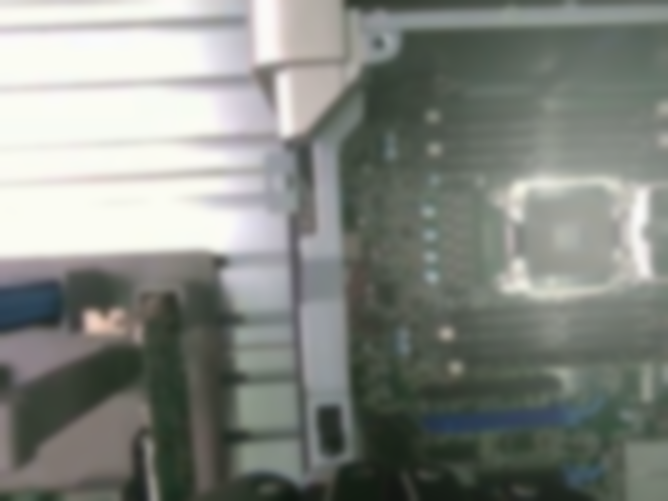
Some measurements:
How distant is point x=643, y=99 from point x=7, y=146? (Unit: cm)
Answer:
42.1
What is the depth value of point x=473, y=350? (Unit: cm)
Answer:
35.2
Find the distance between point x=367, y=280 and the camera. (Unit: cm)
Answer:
35.5
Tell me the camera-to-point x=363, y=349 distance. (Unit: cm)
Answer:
35.5
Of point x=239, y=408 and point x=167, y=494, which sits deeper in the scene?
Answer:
point x=239, y=408
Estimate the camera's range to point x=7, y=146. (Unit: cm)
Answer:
38.2
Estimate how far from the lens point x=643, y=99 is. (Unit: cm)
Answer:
34.9
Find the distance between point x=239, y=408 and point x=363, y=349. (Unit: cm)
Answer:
9.7
